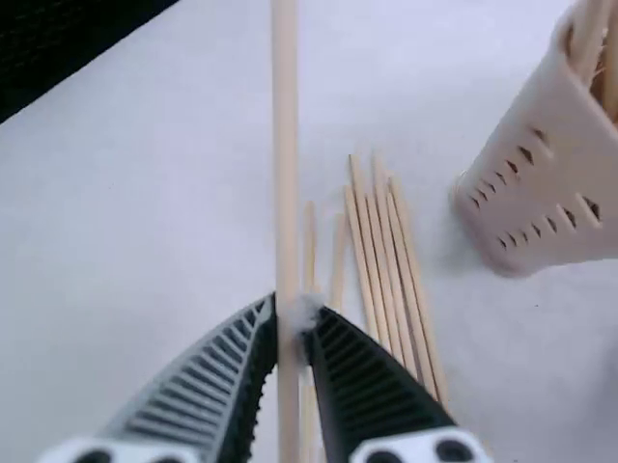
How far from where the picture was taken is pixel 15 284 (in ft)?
0.98

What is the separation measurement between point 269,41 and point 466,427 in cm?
27.7

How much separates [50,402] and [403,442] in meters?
0.28

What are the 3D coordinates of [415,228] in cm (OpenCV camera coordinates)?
(6.6, -0.3, 27.0)

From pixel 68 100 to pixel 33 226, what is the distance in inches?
3.71

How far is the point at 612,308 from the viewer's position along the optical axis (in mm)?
245

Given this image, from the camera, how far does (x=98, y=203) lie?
11.89 inches

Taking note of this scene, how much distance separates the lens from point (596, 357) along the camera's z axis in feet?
0.79

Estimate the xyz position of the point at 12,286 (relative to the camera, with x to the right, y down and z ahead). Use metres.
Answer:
(-0.204, 0.037, 0.299)

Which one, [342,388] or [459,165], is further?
[459,165]

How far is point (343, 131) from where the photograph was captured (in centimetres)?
28.8

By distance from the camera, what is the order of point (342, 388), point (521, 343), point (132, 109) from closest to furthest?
point (342, 388)
point (521, 343)
point (132, 109)

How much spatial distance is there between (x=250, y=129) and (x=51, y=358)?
0.20 m

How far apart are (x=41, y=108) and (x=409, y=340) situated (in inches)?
12.05

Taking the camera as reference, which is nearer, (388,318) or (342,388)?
(342,388)

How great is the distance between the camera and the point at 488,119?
0.904 feet

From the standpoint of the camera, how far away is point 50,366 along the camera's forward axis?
28.6 cm

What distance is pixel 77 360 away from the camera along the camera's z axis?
0.933ft

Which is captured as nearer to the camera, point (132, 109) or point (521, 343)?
point (521, 343)

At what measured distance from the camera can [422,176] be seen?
275mm

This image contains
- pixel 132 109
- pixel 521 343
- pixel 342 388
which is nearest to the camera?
pixel 342 388

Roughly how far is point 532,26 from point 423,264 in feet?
0.56

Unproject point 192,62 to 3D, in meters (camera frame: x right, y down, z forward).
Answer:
(-0.083, -0.122, 0.312)
